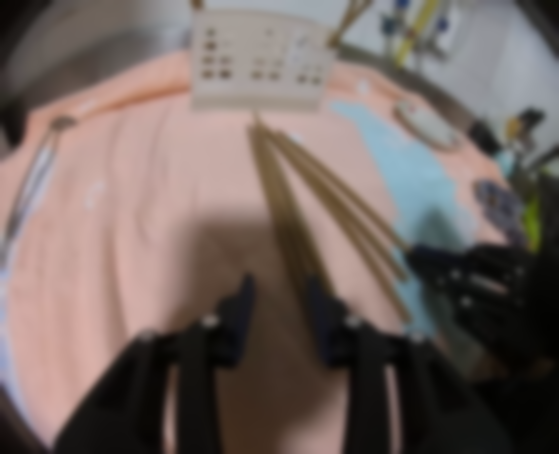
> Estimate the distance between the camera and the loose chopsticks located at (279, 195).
17 cm
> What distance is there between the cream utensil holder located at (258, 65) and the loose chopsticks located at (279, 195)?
18 cm
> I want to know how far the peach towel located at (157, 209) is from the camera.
14 cm
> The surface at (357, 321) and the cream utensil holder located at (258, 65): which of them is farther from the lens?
the cream utensil holder located at (258, 65)
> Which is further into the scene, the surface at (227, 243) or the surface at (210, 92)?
the surface at (210, 92)
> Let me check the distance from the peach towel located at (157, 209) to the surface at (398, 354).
17 cm
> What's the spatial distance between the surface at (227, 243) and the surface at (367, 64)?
47 cm
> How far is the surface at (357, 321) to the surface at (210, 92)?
28 cm
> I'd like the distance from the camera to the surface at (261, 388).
9 cm
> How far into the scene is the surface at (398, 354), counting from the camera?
6 cm
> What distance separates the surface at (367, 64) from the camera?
34 cm
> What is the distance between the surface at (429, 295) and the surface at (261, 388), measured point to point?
15 cm
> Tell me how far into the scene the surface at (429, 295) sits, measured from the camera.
15 cm
